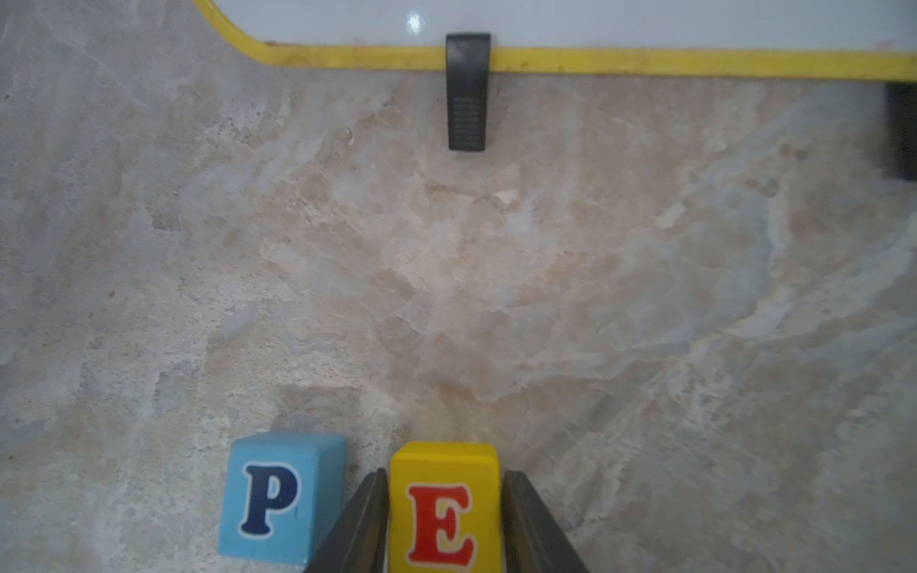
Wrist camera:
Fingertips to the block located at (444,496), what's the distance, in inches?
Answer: 0.6 inches.
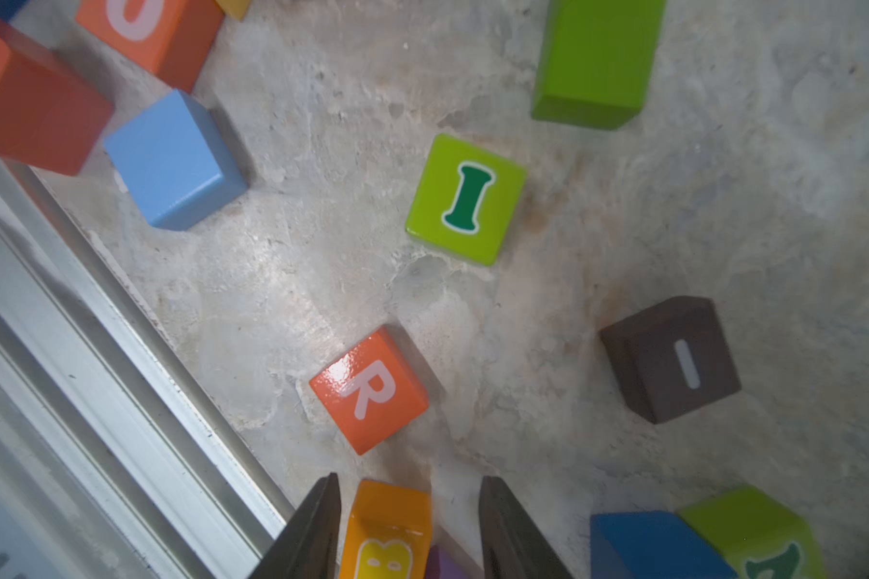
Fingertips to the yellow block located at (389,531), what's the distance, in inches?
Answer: 1.1 inches.
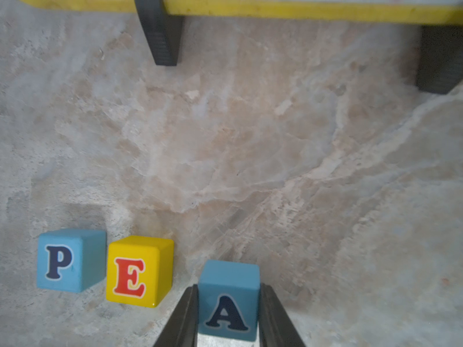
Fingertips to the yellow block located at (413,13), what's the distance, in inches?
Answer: 5.6 inches.
